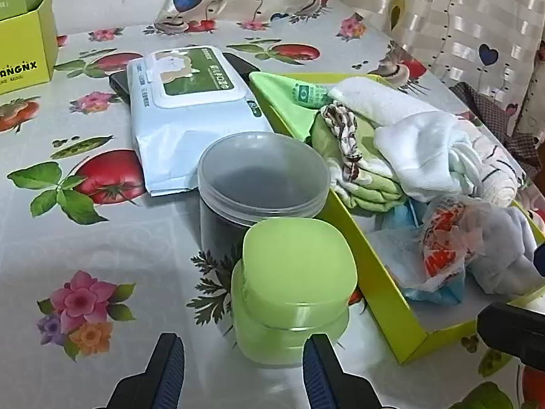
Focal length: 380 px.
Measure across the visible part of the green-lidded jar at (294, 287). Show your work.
Physical span ≈ 6.6 cm
Endpoints: (294, 218), (294, 363)
Span in the image = 363 − 218 = 145 px
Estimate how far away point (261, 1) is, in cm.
53.7
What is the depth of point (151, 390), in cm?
8.9
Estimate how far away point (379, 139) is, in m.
0.234
